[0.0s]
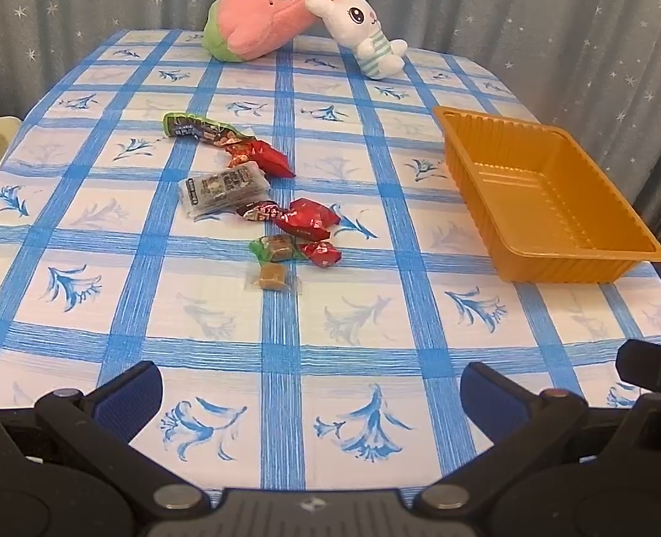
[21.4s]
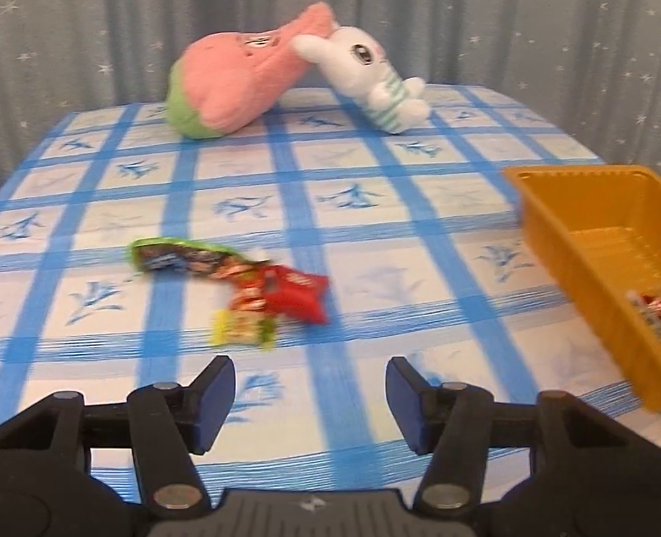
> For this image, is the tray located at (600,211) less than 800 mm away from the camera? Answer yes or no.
Yes.
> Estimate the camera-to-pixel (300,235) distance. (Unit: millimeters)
It's roughly 401 mm from the lens.
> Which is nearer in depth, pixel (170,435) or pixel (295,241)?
Closer: pixel (170,435)
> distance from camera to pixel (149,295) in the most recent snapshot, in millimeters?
It's roughly 337 mm from the lens.
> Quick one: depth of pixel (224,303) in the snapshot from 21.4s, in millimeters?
335 mm from the camera.
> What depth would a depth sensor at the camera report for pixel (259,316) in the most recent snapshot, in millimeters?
It's roughly 312 mm from the lens.
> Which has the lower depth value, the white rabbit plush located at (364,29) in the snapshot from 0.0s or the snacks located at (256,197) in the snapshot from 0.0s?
The snacks is nearer.
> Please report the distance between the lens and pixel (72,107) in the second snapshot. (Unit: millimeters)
Maybe 697 mm.
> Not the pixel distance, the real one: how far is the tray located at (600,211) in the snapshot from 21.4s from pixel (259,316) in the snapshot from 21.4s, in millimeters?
approx 362 mm
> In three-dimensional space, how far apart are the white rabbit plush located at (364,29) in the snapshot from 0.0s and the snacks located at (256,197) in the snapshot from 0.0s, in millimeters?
Straight line: 397 mm.
